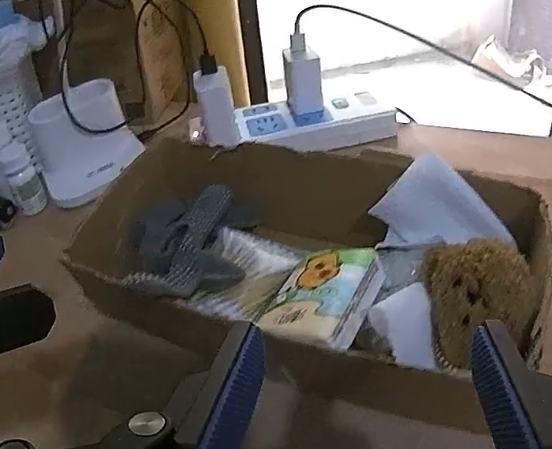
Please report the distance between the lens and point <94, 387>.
about 27.2 cm

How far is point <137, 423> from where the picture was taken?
about 8.4 cm

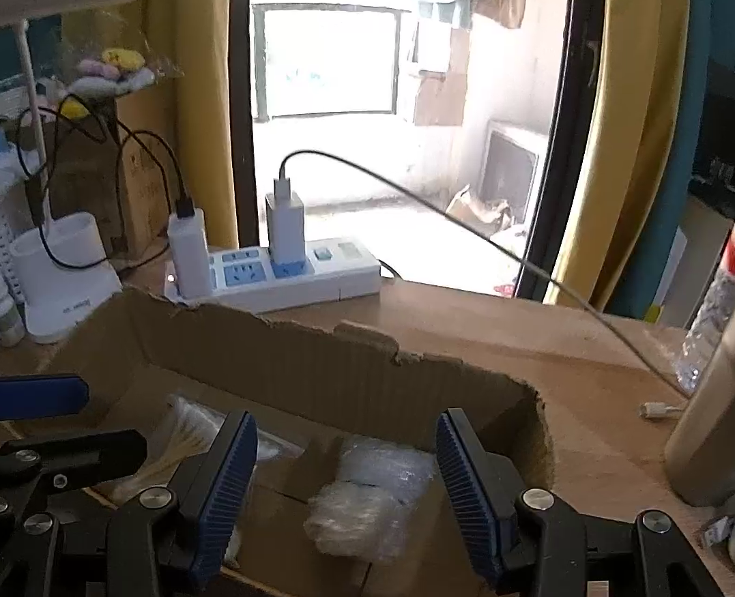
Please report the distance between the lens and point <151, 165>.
about 41.1 cm

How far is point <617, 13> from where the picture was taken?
about 53.9 cm

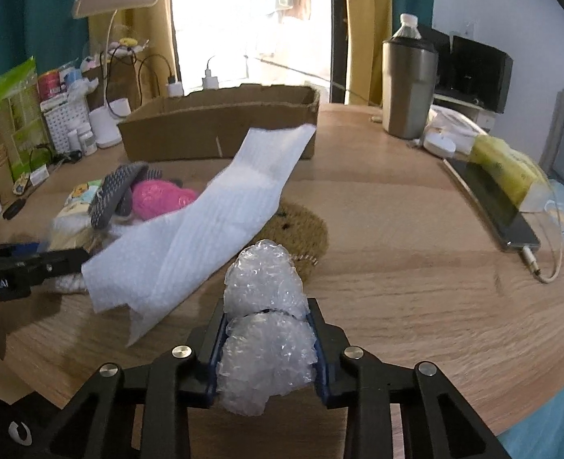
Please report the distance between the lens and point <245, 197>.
about 15.1 cm

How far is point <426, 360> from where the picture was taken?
about 11.2 cm

